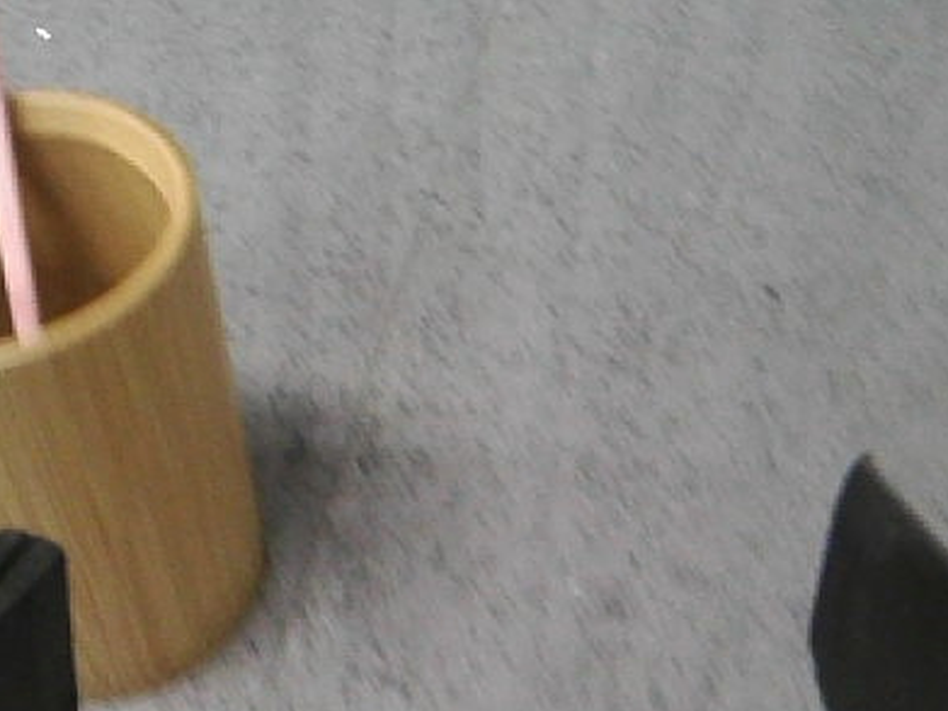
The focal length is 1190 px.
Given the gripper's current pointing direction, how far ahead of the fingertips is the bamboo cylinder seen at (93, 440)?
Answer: 11.5 cm
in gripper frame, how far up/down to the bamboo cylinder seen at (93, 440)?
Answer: 4.3 cm down
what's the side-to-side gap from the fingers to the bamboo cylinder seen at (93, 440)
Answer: 6.8 cm left
